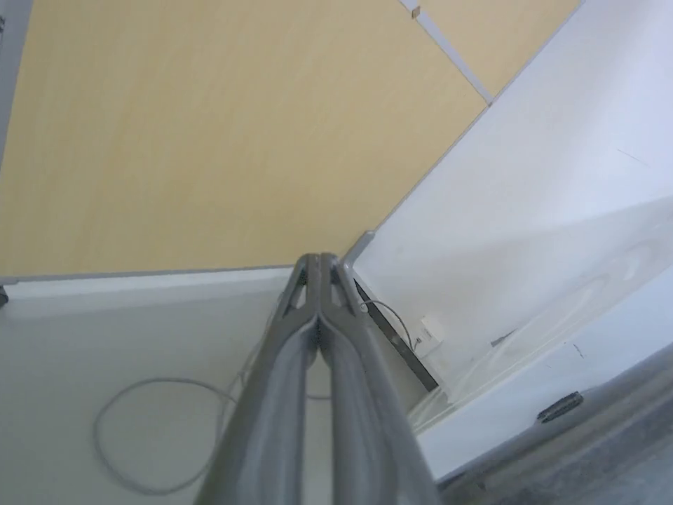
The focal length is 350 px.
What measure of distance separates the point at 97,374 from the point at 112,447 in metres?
0.139

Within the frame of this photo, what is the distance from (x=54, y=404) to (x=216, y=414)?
28.3 centimetres

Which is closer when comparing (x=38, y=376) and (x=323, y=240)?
(x=38, y=376)

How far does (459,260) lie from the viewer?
111.7 cm

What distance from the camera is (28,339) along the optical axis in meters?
0.588

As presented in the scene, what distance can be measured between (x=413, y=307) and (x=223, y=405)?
2.373 ft

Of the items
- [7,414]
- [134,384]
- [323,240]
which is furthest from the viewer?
[323,240]

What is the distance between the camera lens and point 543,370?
518 millimetres

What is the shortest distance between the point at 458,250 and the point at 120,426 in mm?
990

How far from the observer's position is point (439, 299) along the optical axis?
45.64 inches

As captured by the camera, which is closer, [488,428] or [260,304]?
[488,428]

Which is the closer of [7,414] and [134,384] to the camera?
[7,414]

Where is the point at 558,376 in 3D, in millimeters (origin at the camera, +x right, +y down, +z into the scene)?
(323, 182, 505)

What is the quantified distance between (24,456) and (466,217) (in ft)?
3.781

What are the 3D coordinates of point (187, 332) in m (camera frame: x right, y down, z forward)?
(-0.349, 0.189, 0.793)

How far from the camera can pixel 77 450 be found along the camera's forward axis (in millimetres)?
516

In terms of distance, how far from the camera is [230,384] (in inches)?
29.95

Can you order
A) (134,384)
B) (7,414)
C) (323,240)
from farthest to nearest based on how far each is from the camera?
1. (323,240)
2. (134,384)
3. (7,414)

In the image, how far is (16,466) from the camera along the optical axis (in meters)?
0.456

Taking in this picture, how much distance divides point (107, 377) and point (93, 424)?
0.297 ft

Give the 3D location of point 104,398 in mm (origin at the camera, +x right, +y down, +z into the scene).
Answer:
(-418, 263, 597)

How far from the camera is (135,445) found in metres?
0.574

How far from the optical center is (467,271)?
110.2cm
